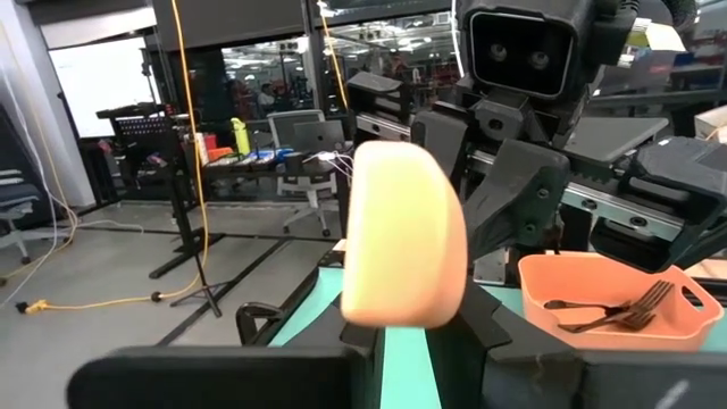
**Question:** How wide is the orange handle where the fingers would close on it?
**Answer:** 23 mm

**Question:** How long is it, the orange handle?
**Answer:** 33 mm

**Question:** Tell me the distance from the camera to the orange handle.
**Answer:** 63 mm

